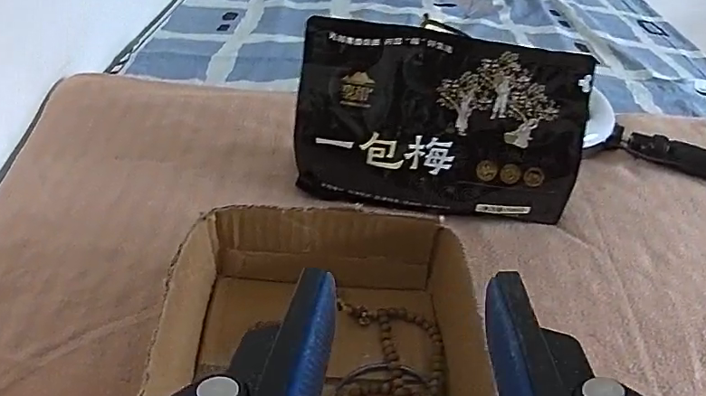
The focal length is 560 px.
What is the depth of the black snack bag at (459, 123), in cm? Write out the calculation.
True size ~ 23.4 cm
Edges: (297, 103), (582, 138)
Apparent size = sqrt((582 - 297)**2 + (138 - 103)**2) = 287 px
Depth = focal length * true size / apparent size = 560 * 23.4 / 287 = 45.7 cm
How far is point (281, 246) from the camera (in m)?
0.368
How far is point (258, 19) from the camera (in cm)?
83.8
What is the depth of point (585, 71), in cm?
43.5
